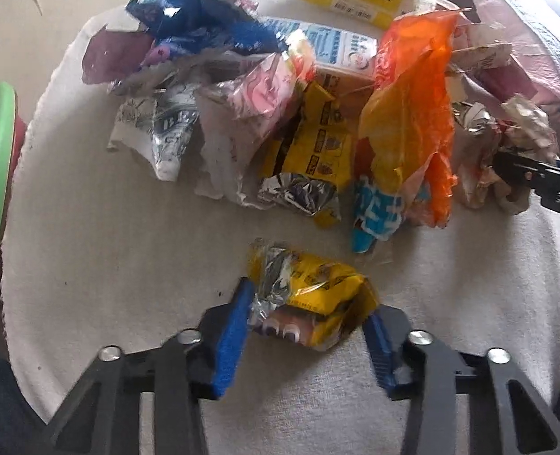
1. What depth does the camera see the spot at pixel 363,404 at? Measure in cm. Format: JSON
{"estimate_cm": 12.1}
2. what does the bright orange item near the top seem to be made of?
it looks like shiny, crinkly plastic or foil.
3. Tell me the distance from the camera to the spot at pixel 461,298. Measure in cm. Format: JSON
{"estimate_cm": 13.9}
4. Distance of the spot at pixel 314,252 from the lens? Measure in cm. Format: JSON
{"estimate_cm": 14.4}
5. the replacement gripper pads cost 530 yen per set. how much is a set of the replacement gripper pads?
530 yen per set
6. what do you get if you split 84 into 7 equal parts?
each part comes to 12.
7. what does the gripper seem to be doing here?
picking up or sorting wrappers
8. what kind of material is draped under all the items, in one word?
cloth
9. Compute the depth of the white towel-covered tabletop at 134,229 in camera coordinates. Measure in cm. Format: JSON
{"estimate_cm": 14.2}
